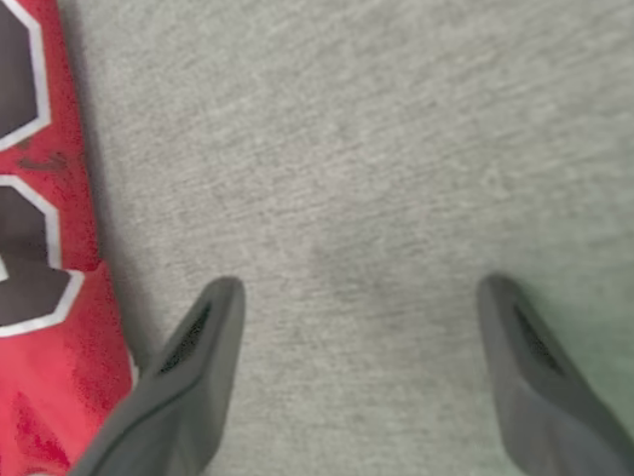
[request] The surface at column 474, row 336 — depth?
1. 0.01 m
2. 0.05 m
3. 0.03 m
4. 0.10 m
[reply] 4
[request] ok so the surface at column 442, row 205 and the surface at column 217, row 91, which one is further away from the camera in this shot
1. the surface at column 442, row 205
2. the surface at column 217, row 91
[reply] 2
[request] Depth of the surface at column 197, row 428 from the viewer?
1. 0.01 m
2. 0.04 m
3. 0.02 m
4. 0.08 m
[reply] 4
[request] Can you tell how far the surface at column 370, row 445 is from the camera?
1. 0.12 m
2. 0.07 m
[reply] 1
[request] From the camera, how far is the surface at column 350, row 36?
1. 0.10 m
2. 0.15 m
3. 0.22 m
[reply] 1
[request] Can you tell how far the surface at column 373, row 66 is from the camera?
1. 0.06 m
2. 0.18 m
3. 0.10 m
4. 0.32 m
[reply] 3
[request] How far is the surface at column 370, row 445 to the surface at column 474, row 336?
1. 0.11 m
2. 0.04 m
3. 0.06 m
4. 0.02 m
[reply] 2
